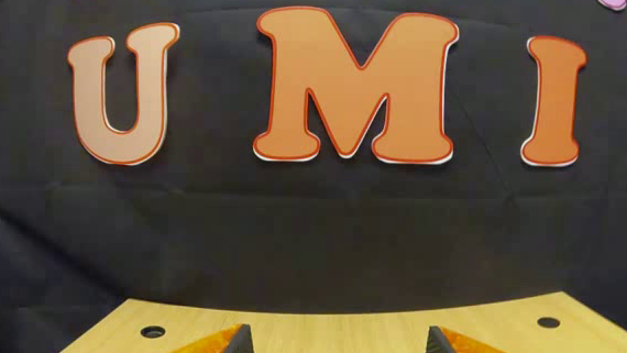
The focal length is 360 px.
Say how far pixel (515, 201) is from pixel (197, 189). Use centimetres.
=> 69.9
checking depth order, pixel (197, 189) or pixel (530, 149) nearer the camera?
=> pixel (530, 149)
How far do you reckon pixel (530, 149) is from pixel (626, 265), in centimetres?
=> 55.5
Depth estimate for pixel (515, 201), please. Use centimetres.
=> 67.7
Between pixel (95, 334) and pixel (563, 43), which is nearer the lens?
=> pixel (563, 43)
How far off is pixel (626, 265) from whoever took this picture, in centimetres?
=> 66.7
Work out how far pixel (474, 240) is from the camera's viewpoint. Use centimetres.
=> 72.6
